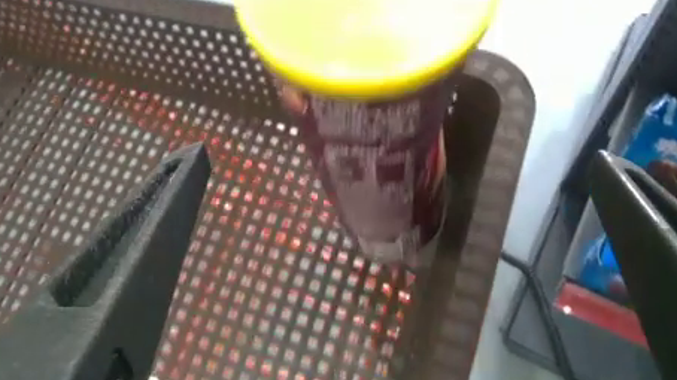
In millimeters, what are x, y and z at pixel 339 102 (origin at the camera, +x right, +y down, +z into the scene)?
(0, -23, 129)

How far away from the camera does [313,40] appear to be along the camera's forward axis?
0.126m

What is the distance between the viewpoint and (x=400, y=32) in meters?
0.124

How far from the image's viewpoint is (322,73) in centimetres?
12.3

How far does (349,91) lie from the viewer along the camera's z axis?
124 mm

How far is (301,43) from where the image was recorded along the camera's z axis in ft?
0.416

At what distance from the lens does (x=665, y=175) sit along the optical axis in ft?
1.730

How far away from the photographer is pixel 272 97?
1.137 ft

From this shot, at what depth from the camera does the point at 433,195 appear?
0.216 m

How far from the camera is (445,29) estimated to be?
0.122 meters
